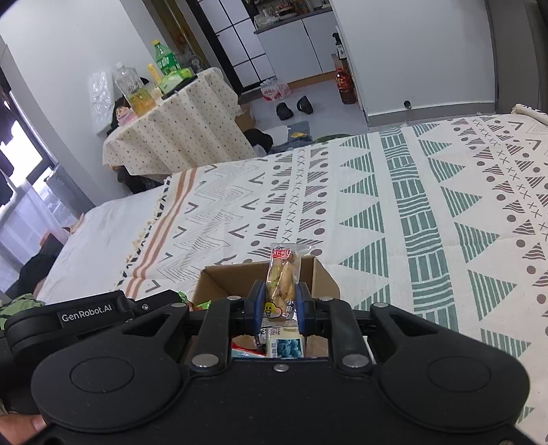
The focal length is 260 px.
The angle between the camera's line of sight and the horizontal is 39 degrees.
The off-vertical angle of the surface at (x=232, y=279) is 3 degrees.
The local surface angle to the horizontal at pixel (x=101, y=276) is 0 degrees.
